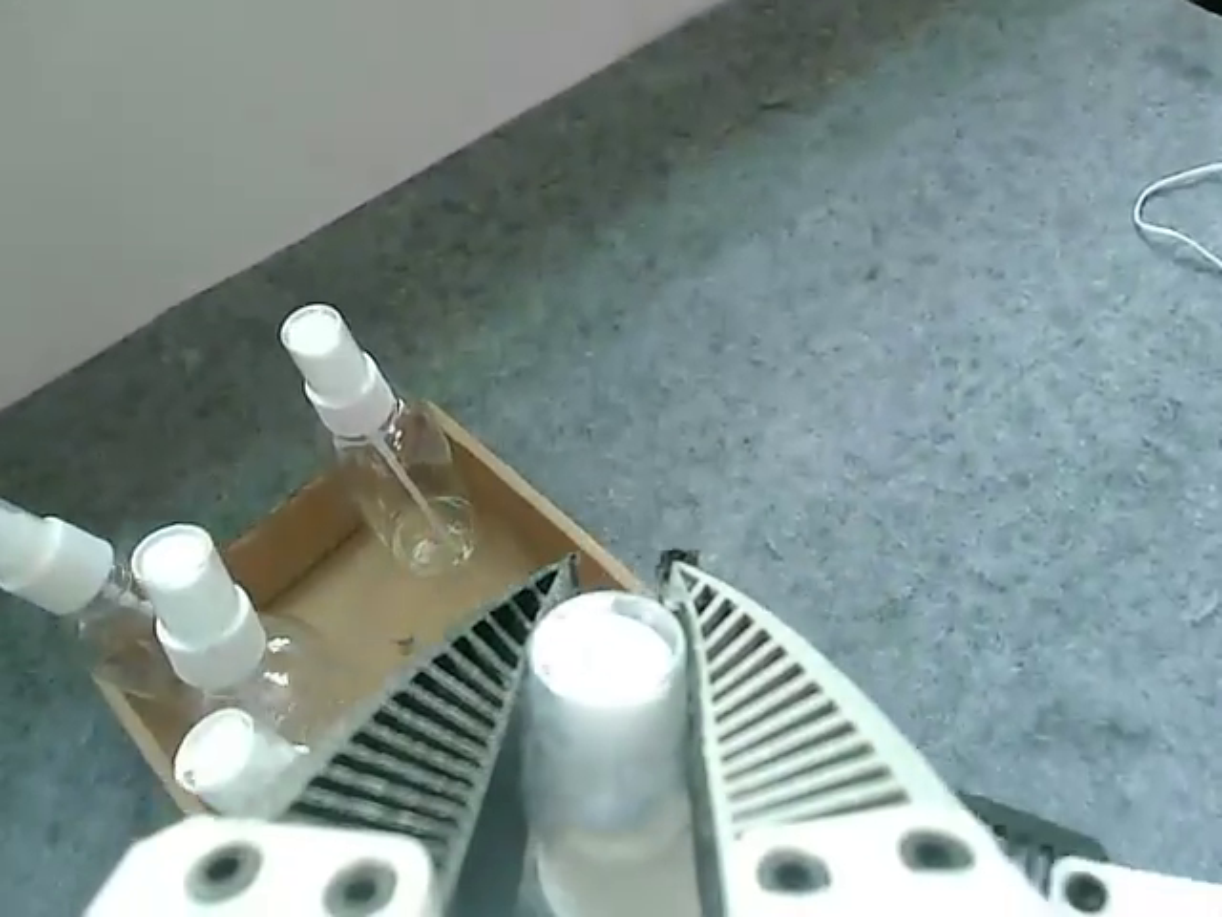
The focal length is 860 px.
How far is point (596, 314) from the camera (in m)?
0.416
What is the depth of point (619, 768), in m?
0.107
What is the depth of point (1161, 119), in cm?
45.5
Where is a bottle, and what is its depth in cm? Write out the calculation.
Location: (392, 447)
Edge pixels: (338, 456), (430, 413)
Apparent size = √((430 - 338)² + (456 - 413)²) = 102 px
Real size ≈ 3.5 cm
Distance = focal length · real size / apparent size = 860 · 3.5 / 102 = 29.5 cm
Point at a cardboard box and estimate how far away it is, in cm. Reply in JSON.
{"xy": [312, 564], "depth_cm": 35.5}
